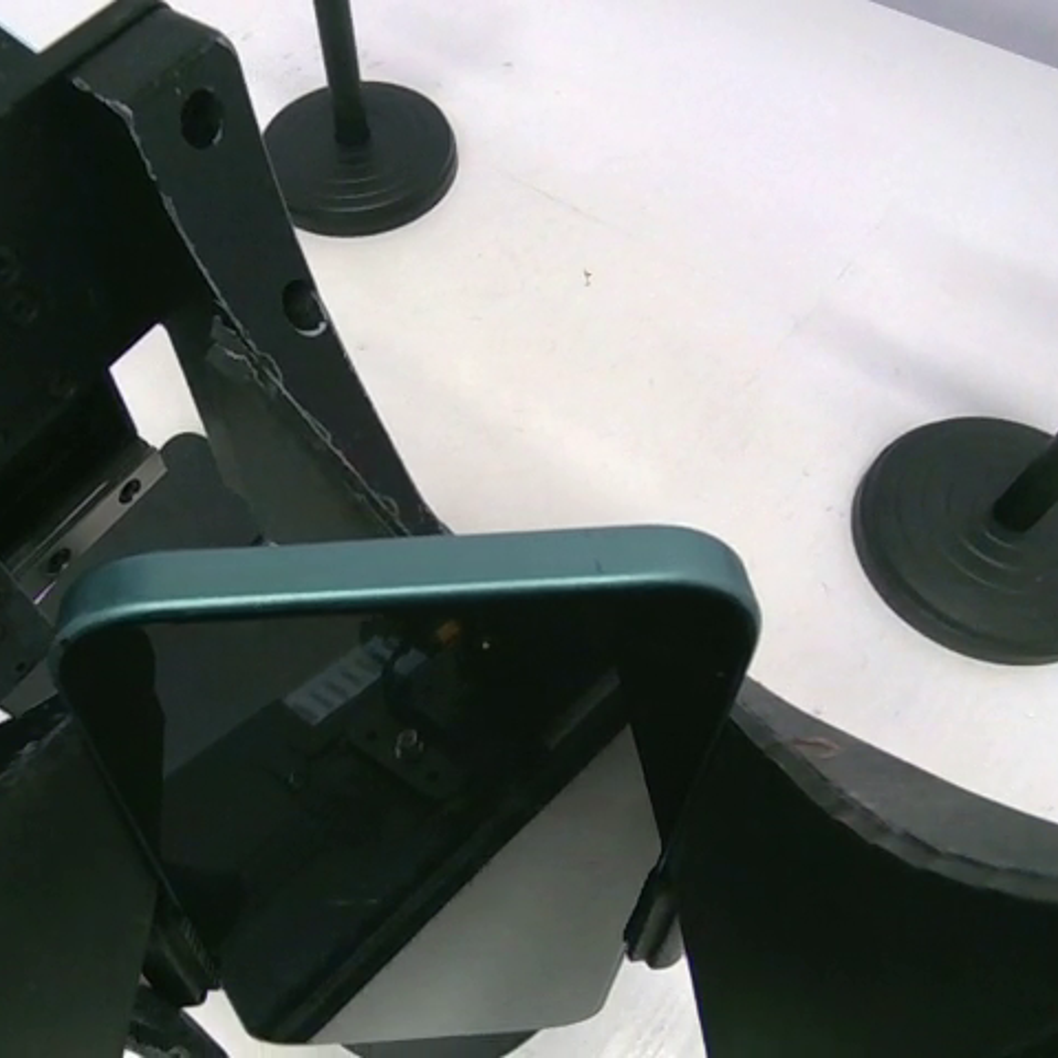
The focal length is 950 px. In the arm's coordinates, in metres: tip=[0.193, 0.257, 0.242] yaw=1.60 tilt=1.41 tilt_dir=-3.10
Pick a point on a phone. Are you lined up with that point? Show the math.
Phone: at (349, 699)
Going straight down, the gripper lands at: (485, 900)
Gap right in the image ≈ -0.003 m
Gap up in the image ≈ -0.025 m (measured in the arm's xy plane; from this camera angle, the point appears above the landing spot)
Image right, in the arm's axes = (cos(yaw), sin(yaw)) = (cos(1.60), sin(1.60)) = (-0.029, 1.000)
Image up, in the arm's axes = (-sin(yaw), cos(yaw)) = (-1.000, -0.029)
Move = gap right × image right + gap up × image up = -0.003 × (-0.029, 1.000) + (-0.025) × (-1.000, -0.029) = (0.025, -0.002) m
Goal = tip + move = (0.193, 0.257) + (0.025, -0.002) = (0.218, 0.255) m
Length of the move = √(0.025² + (-0.002)²) = 0.025 m
Lined up (within 0.02 m)? 0.025 ≥ 0.02, so no
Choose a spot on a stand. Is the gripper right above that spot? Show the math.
Stand: at (362, 137)
Going straight down, the gripper lands at: (485, 900)
Gap right in the image ≈ -0.055 m
Gap up in the image ≈ 0.393 m
Image right, in the arm's axes = (cos(yaw), sin(yaw)) = (cos(1.60), sin(1.60)) = (-0.029, 1.000)
Image up, in the arm's axes = (-sin(yaw), cos(yaw)) = (-1.000, -0.029)
Move = gap right × image right + gap up × image up = -0.055 × (-0.029, 1.000) + 0.393 × (-1.000, -0.029) = (-0.391, -0.066) m
Goal = tip + move = (0.193, 0.257) + (-0.391, -0.066) = (-0.198, 0.191) m
Length of the move = √((-0.391)² + (-0.066)²) = 0.397 m
Lined up (within 0.02 m)? 0.397 ≥ 0.02, so no
